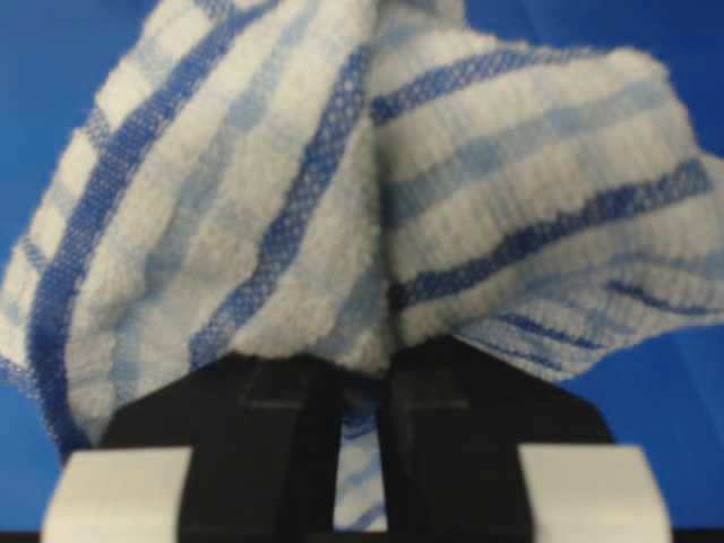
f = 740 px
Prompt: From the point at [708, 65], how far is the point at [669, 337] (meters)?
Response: 0.220

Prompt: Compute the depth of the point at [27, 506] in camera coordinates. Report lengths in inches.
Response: 13.2

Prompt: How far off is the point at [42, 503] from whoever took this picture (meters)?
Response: 0.336

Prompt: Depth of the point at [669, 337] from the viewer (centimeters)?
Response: 36.2

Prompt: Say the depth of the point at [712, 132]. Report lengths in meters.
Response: 0.443

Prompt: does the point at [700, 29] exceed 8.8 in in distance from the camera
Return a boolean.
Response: true

